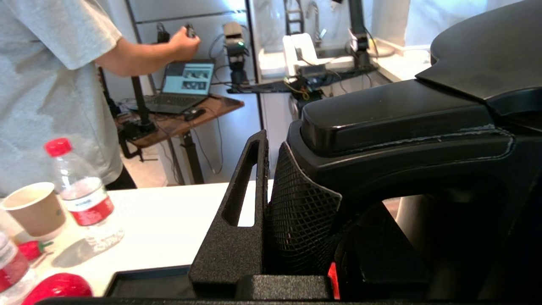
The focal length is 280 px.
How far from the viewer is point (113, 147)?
80.7 centimetres

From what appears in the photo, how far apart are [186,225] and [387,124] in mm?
527

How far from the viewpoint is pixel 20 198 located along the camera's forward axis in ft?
1.703

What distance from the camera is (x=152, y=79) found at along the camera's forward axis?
5.109 ft

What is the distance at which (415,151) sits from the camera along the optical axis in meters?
0.064

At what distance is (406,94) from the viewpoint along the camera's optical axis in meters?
0.077

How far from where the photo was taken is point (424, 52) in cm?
131.4

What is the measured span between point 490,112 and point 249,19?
5.143ft

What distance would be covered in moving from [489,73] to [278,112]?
1.681m

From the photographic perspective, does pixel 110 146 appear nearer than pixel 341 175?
No

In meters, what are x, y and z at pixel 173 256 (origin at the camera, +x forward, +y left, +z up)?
(0.474, 0.170, -0.172)

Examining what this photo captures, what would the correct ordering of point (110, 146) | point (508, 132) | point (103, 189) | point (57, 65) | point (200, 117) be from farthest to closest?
1. point (200, 117)
2. point (110, 146)
3. point (57, 65)
4. point (103, 189)
5. point (508, 132)

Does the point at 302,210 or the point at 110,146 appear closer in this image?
the point at 302,210

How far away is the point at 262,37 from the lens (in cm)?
164.4

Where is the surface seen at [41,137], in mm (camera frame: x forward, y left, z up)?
(678, 576, 51)

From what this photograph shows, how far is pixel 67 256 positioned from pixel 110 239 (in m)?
0.082

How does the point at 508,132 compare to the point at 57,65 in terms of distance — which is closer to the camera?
the point at 508,132

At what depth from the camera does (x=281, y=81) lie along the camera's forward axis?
1362 mm

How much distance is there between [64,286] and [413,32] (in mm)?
1581

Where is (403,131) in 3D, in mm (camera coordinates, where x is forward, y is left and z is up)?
(67, -32, 6)

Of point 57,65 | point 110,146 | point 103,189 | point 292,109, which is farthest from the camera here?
point 292,109

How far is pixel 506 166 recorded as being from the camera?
0.066m

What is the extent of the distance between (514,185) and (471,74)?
0.106 ft
